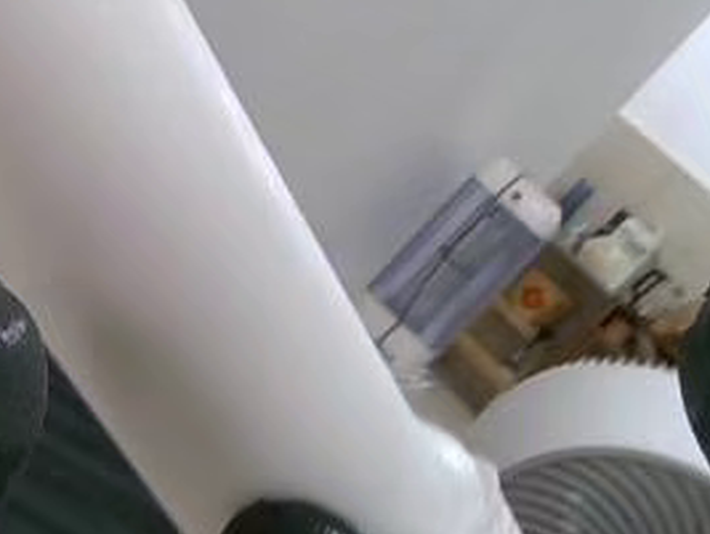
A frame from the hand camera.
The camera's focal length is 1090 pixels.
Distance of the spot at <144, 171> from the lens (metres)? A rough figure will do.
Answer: Roughly 0.11 m from the viewpoint.
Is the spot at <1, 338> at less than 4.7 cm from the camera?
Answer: No
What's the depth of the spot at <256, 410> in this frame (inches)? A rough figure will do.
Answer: Close to 4 in.
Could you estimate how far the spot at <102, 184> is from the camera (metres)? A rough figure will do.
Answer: Somewhere near 0.11 m.
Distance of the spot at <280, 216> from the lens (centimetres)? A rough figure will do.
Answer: Roughly 12 cm from the viewpoint.
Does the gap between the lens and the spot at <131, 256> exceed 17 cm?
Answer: No
